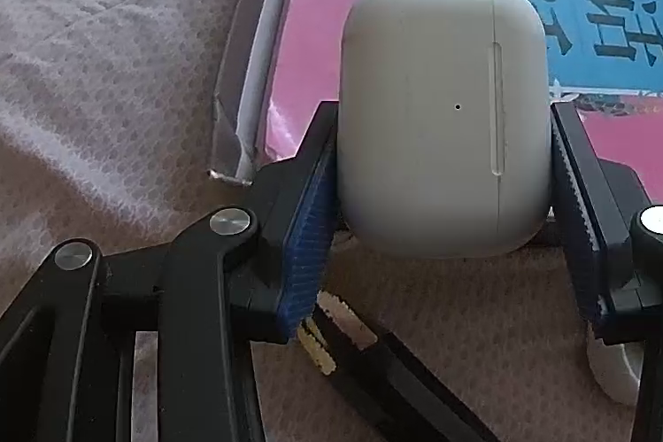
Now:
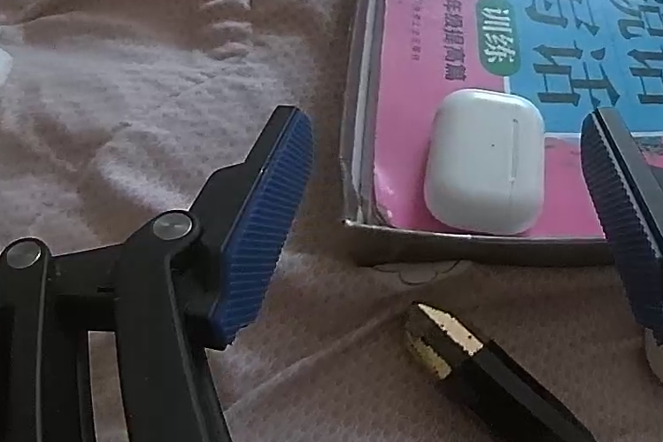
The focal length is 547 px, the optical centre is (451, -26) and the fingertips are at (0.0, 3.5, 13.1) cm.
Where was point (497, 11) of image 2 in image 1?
out of view
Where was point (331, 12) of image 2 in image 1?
out of view
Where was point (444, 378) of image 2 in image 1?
[329, 374]
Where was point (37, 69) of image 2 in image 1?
out of view
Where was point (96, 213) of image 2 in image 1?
out of view
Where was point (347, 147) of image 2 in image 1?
[229, 82]
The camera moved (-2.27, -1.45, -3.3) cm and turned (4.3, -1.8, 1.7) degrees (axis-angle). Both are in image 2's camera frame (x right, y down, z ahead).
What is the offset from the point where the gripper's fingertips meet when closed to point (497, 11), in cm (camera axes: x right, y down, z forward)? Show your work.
In image 1: out of view, so can't triangulate
Estimated depth: about 27.5 cm
Right of the camera = (x - centre x) * depth / focal length = (497 - 451) * 27.5 / 547 = 2.3 cm
Down from the camera = (y - centre y) * depth / focal length = (11 - (-26)) * 27.5 / 547 = 1.9 cm
From the fingertips = (right, down, depth) - fingertips = (2.3, 1.9, 27.5) - (0.0, 3.5, 13.1) = (2.3, -1.6, 14.4) cm
Between the fingers? no
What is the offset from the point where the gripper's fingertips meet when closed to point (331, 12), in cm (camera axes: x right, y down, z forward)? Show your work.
In image 1: out of view, so can't triangulate
Estimated depth: about 25.3 cm
Right of the camera = (x - centre x) * depth / focal length = (331 - 451) * 25.3 / 547 = -5.6 cm
Down from the camera = (y - centre y) * depth / focal length = (12 - (-26)) * 25.3 / 547 = 1.8 cm
From the fingertips = (right, down, depth) - fingertips = (-5.6, 1.8, 25.3) - (0.0, 3.5, 13.1) = (-5.6, -1.7, 12.2) cm
Between the fingers? no
